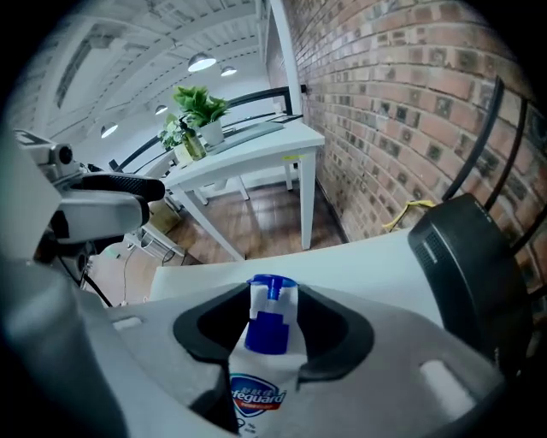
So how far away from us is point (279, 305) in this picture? 4.0 inches
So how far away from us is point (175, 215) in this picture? 56.1 inches
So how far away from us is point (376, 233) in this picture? 19.8 inches
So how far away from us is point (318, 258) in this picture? 4.9 inches
